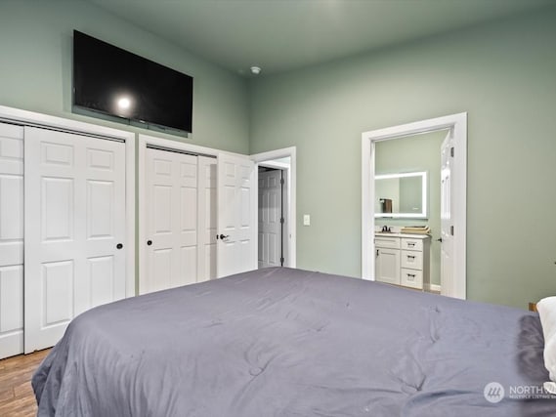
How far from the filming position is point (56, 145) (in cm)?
248

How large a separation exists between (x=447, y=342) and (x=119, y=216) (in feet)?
9.25

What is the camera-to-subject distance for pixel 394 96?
3023 millimetres

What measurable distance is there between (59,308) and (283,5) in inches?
127

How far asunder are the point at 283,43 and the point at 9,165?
2701 mm

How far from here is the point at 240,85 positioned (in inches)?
160

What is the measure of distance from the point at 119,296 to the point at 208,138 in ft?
6.58

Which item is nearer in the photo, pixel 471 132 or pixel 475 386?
pixel 475 386

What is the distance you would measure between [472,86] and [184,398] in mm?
3131

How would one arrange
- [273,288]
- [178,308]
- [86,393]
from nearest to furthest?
1. [86,393]
2. [178,308]
3. [273,288]

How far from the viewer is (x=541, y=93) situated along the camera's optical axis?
2381 mm

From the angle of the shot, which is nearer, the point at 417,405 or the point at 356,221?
the point at 417,405

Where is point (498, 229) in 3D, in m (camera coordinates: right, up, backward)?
(1.86, -0.18, -2.54)

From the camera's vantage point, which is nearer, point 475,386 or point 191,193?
point 475,386

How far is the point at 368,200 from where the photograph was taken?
3.16m

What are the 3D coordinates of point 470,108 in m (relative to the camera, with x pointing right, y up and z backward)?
(1.70, 0.88, -2.64)

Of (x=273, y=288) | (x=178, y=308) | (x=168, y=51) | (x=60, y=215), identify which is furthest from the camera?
(x=168, y=51)

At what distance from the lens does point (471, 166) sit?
104 inches

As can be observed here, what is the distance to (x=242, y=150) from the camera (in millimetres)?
4067

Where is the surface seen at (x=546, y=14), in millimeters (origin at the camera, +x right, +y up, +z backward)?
(2132, 1545, -2389)

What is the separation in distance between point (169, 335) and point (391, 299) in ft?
3.63

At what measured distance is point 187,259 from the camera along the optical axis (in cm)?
341

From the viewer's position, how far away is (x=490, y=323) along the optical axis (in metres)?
1.21
